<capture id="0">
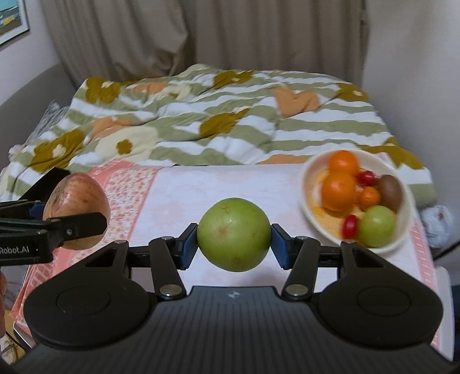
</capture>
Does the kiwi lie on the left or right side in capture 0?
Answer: right
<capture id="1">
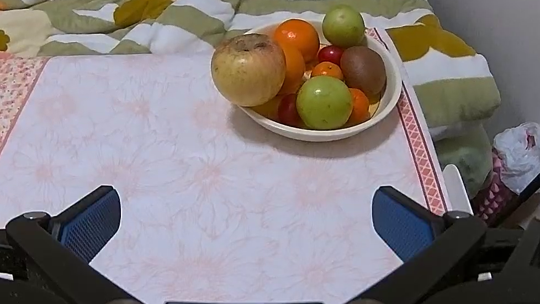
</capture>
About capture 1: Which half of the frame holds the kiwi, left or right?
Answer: right
